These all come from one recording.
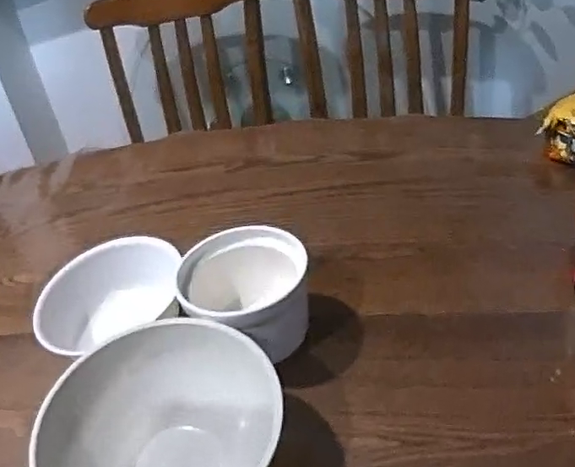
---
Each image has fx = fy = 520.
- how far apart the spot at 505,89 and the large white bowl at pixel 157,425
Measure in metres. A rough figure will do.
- Around 1.4 m, point to point.
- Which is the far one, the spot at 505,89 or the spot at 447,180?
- The spot at 505,89 is farther.
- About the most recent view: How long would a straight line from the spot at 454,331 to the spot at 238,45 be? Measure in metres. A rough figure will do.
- Best guess: 1.1 m.
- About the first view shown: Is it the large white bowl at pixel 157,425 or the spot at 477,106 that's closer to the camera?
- Closer: the large white bowl at pixel 157,425
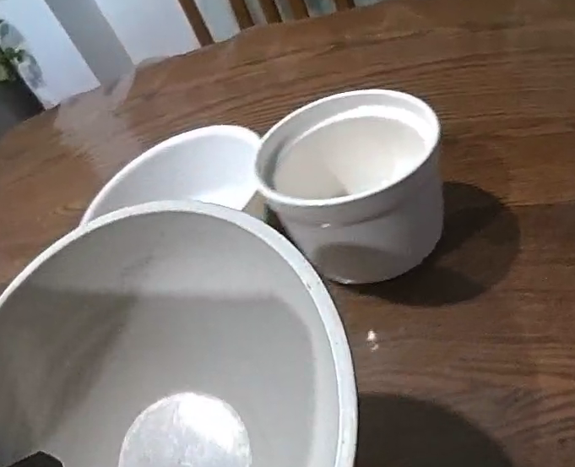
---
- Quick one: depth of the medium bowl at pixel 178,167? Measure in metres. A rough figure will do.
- Close to 0.3 m.
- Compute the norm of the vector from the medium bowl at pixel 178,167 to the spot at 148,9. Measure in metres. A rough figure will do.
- I'd say 1.3 m.
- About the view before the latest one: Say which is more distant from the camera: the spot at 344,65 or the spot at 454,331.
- The spot at 344,65 is farther.
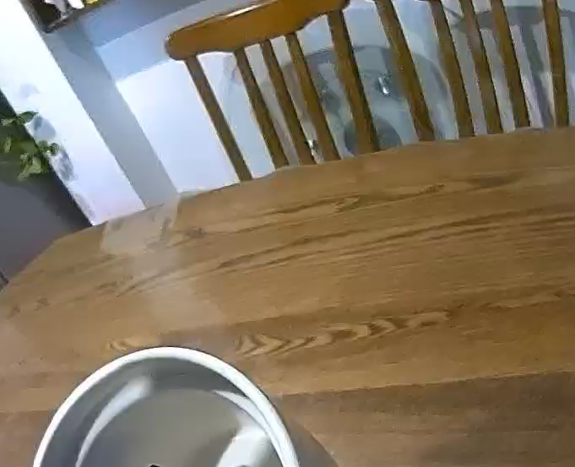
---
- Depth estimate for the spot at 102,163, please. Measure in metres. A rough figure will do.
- Roughly 1.5 m.
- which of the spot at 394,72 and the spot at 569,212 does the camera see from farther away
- The spot at 394,72 is the farther one.
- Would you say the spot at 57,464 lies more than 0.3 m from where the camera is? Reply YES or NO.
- NO
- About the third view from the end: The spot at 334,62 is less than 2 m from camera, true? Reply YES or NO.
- YES
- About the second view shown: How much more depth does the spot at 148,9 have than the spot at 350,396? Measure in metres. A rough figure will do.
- The spot at 148,9 is farther by 1.3 m.
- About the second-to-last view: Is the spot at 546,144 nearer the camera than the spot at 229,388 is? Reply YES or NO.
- NO
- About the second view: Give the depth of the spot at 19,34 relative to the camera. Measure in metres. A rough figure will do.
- The spot at 19,34 sits about 1.3 m away.
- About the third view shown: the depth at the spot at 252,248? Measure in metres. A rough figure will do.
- About 0.5 m.
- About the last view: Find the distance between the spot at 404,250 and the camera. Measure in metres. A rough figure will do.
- Somewhere near 0.4 m.
